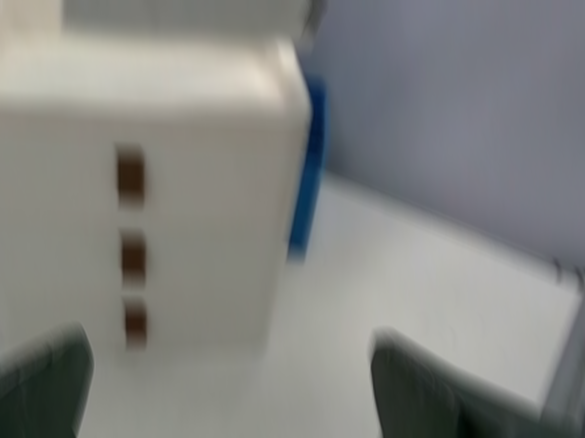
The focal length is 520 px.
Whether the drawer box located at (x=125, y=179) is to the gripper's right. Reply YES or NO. NO
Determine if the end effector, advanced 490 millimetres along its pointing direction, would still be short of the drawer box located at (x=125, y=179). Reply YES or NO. NO
